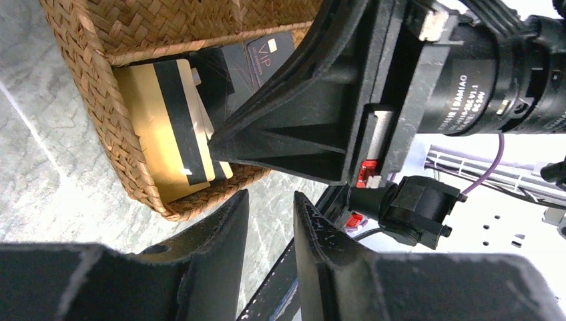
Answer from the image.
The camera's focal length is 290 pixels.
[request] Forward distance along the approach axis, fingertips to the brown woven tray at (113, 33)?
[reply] I'd say 9.6 cm.
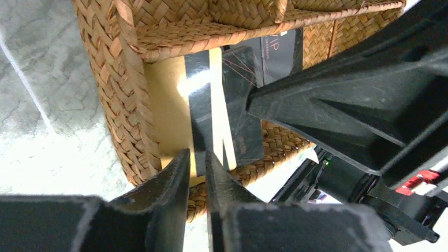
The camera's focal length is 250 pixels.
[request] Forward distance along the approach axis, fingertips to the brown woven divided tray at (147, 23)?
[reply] I'd say 5.9 cm.
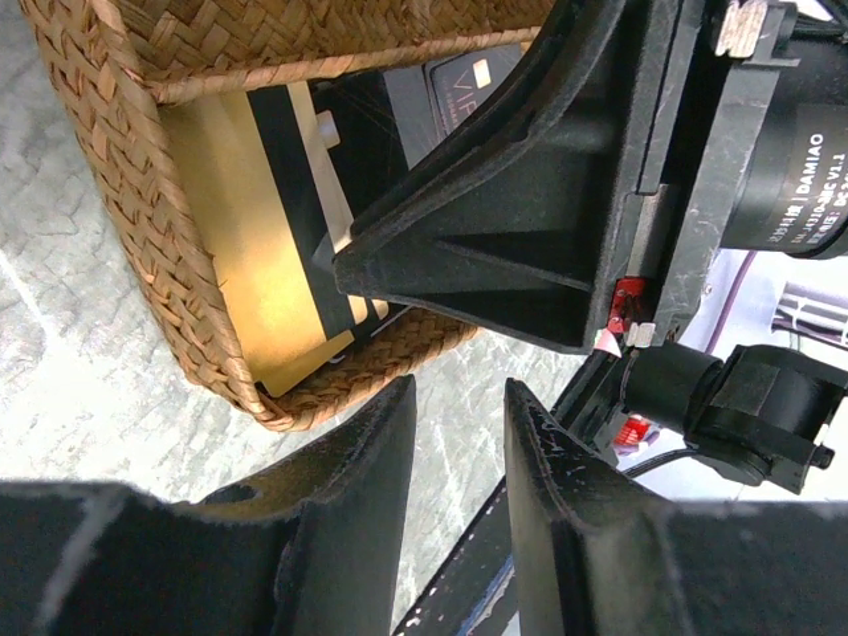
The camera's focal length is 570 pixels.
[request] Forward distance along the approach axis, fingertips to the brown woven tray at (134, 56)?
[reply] I'd say 4.2 cm.
